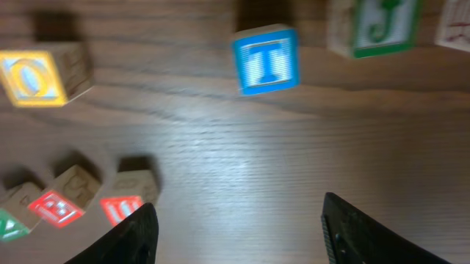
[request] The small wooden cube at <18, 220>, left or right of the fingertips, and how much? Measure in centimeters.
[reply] left by 16.5
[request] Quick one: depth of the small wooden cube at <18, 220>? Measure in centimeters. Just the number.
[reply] 18.2
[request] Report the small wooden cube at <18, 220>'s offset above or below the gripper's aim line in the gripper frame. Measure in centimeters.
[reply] down by 6.7
